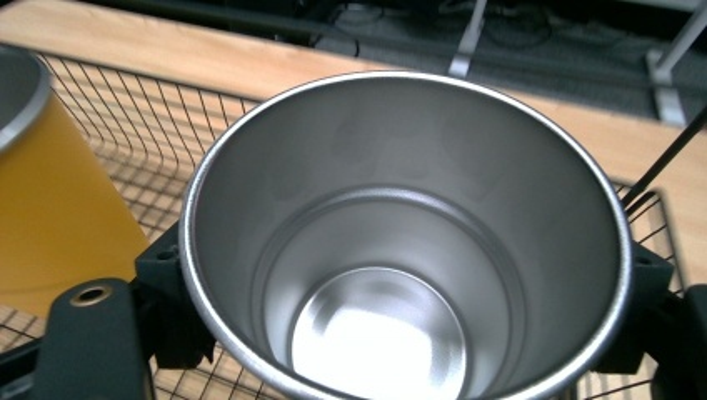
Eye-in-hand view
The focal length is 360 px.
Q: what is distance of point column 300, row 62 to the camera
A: That's 333 mm.
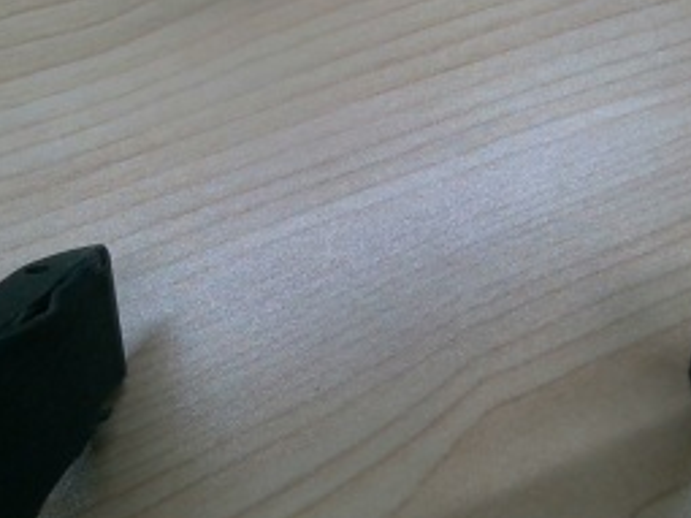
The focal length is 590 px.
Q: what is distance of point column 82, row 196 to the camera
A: That's 112 mm.
